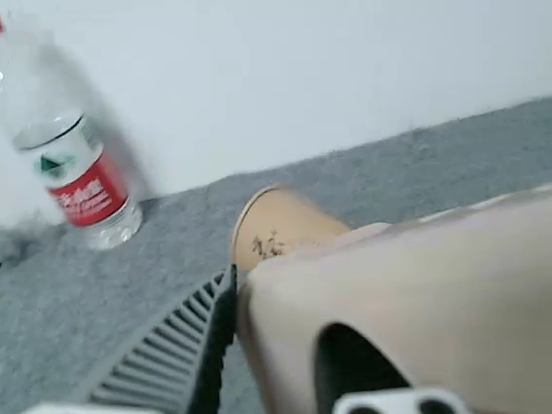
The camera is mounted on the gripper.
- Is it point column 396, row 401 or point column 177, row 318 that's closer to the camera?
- Point column 396, row 401
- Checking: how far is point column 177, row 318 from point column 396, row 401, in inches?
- 2.1 inches
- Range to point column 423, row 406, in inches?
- 2.9 inches
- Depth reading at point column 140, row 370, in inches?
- 3.5 inches
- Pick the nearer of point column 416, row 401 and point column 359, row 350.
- Point column 416, row 401
